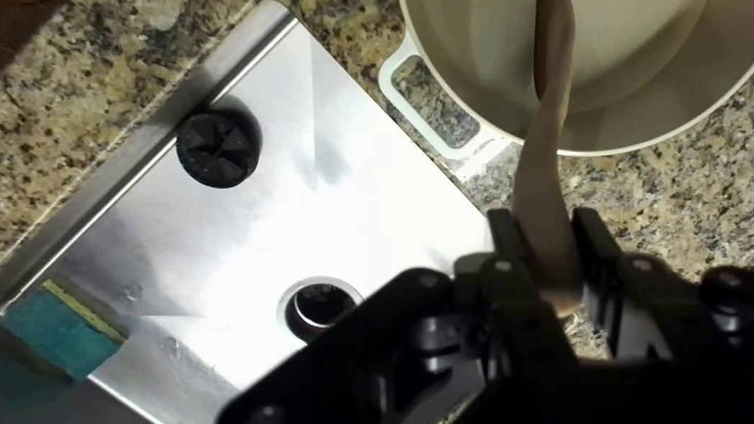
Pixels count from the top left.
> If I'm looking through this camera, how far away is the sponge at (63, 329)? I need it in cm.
Approximately 61.1 centimeters.
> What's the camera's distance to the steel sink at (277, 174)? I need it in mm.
Approximately 596 millimeters.
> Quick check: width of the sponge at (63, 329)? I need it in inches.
Approximately 4.4 inches.
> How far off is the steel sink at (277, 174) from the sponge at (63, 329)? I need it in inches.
Approximately 12.3 inches.
